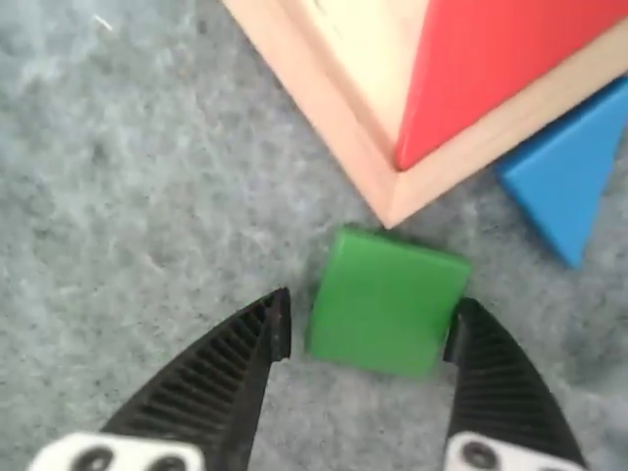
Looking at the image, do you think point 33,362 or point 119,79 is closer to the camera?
point 119,79

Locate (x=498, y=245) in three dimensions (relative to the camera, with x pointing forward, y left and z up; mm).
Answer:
(123, -49, -3)

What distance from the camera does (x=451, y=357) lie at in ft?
0.374

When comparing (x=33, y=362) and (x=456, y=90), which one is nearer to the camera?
(x=456, y=90)

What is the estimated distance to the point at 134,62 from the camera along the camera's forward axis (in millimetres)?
106

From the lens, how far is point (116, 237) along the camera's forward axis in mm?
119

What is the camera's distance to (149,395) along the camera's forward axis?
0.284 ft

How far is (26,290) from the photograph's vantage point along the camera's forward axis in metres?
0.123

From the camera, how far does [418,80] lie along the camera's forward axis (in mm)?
100

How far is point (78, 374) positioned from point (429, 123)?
12.2 cm

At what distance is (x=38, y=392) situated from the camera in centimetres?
13.3

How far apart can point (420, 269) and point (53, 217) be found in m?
0.098

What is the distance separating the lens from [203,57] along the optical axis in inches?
4.20

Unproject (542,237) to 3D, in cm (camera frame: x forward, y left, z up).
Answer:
(12.3, -6.0, -0.1)

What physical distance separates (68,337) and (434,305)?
0.342 ft

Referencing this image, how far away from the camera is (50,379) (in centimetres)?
13.2

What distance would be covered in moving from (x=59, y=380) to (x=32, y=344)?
0.52 inches

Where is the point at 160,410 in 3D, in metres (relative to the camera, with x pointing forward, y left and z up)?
(0.083, 0.030, -0.033)

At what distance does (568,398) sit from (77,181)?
157mm

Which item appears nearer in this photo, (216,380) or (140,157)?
(216,380)

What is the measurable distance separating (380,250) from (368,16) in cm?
5.6
